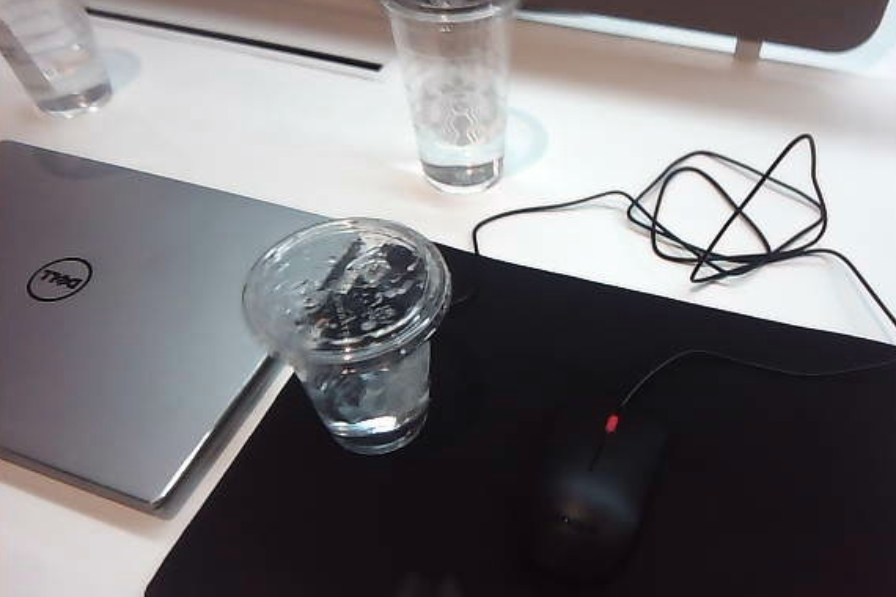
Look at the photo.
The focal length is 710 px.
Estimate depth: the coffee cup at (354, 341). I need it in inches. ~12.5 in.
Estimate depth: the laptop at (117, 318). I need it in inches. ~17.7 in.
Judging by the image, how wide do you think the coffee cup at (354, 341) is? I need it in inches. ~3.5 in.
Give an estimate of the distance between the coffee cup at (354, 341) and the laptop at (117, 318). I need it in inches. ~8.7 in.
